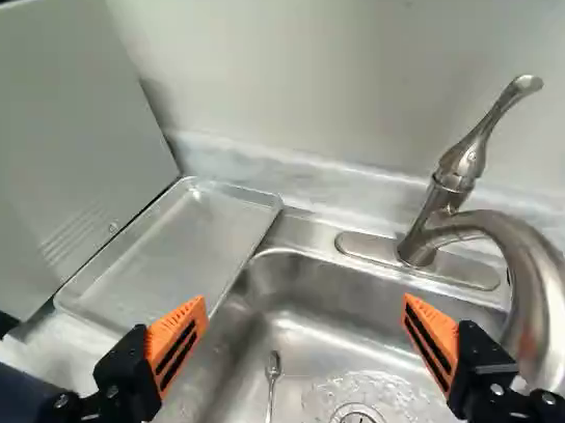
If this photo were flipped vertically, which side would the faucet be on, right or left? Answer: right
Is the horizontal gap from the metal tray near [185, 249] to the left edge bigger than half the image width? Answer: no
